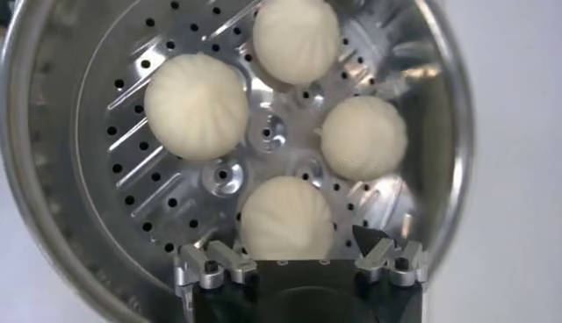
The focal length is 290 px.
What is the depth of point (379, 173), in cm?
24.0
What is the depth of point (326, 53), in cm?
22.4
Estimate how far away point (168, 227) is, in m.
0.220
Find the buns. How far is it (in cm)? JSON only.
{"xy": [195, 105], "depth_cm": 18.3}
